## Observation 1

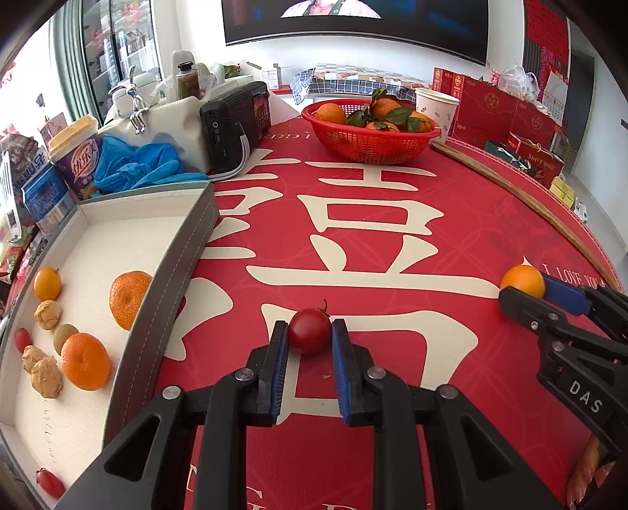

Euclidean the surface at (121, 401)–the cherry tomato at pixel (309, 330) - 10.0cm
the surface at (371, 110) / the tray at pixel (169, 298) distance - 25.9cm
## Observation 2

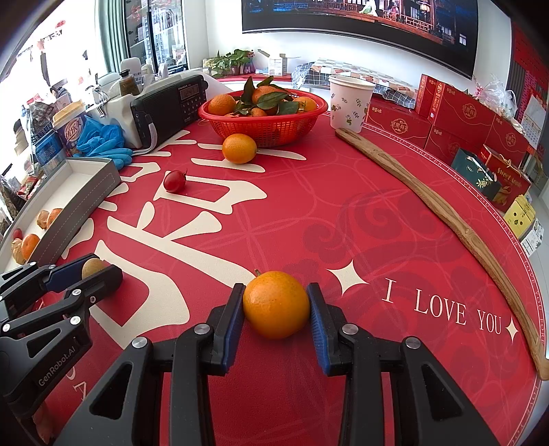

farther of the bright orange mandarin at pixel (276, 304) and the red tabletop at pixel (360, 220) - the red tabletop
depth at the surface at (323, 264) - 14.1cm
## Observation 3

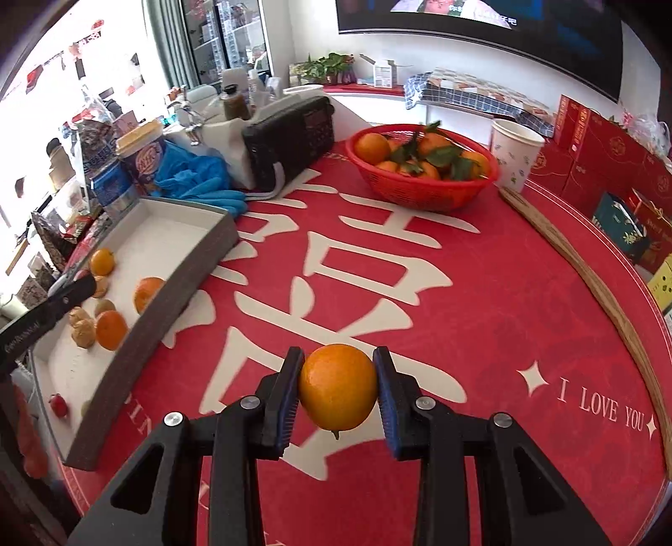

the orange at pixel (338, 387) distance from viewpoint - 9.2cm
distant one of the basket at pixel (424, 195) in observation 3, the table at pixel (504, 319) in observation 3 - the basket
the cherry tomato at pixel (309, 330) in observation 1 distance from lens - 10.9cm
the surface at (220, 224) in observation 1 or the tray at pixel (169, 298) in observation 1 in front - the tray at pixel (169, 298) in observation 1
